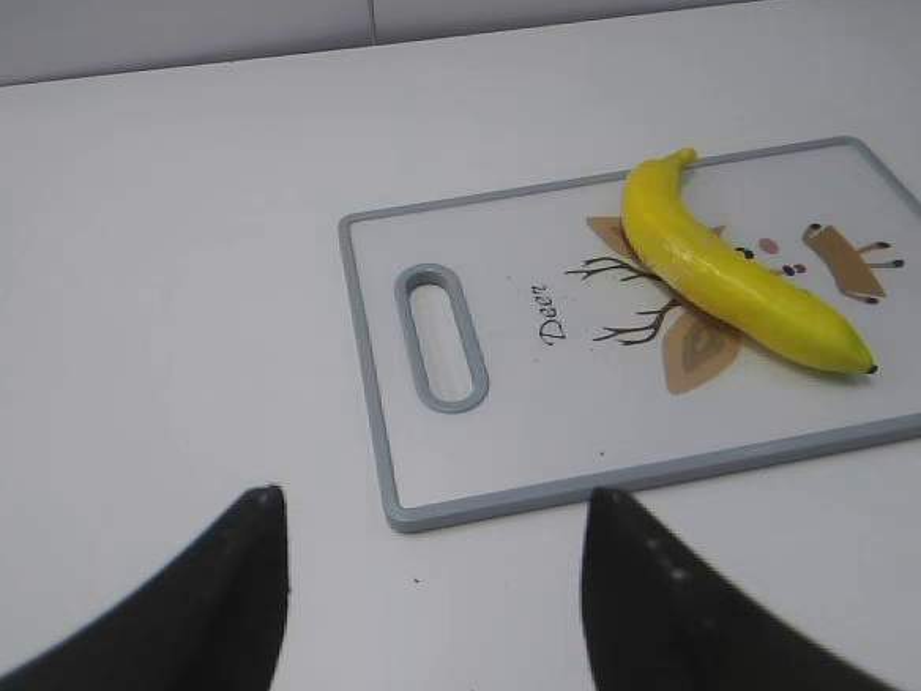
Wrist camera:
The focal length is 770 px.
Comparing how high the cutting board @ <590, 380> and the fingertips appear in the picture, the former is higher.
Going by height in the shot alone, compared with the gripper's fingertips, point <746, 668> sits lower.
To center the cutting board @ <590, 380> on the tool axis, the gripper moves 0.088 meters to the right and 0.096 meters down.
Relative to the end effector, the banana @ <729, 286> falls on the right.
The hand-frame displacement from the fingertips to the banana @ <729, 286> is 0.160 meters to the right, 0.045 meters down and 0.297 meters forward.
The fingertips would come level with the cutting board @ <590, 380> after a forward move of 0.287 meters.
